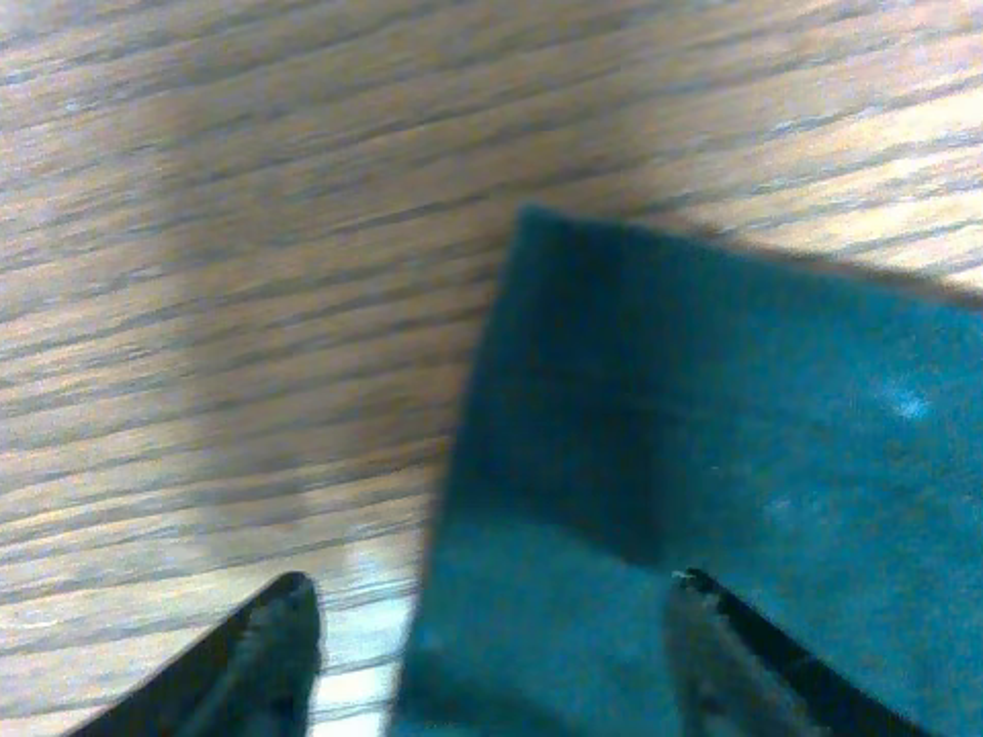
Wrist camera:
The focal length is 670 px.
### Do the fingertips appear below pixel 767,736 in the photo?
No.

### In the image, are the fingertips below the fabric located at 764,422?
Yes.

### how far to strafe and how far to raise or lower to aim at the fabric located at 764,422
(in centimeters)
Right: 4.2 centimeters; up: 2.1 centimeters.

